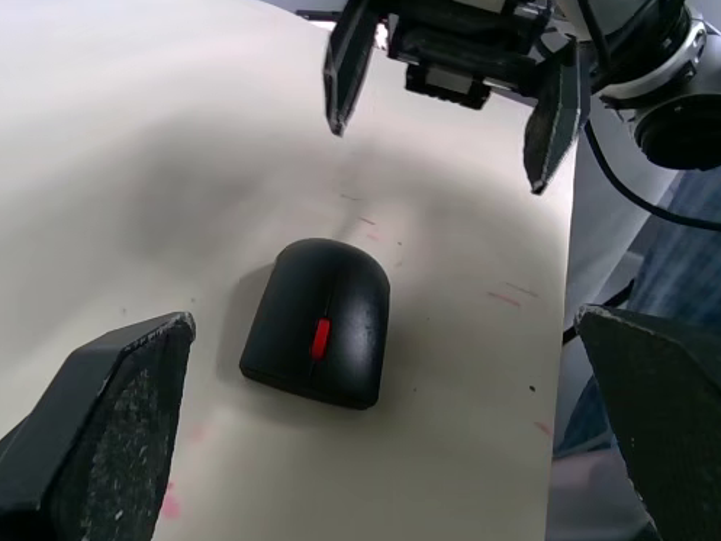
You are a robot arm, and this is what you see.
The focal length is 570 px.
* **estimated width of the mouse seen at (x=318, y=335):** 0.055 metres.
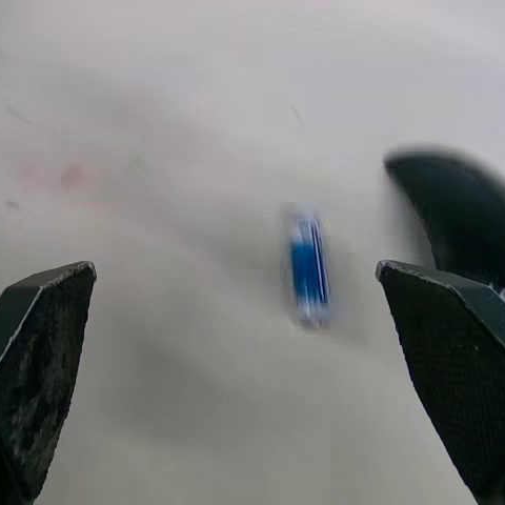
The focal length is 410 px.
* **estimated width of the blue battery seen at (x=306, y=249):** 0.014 metres.
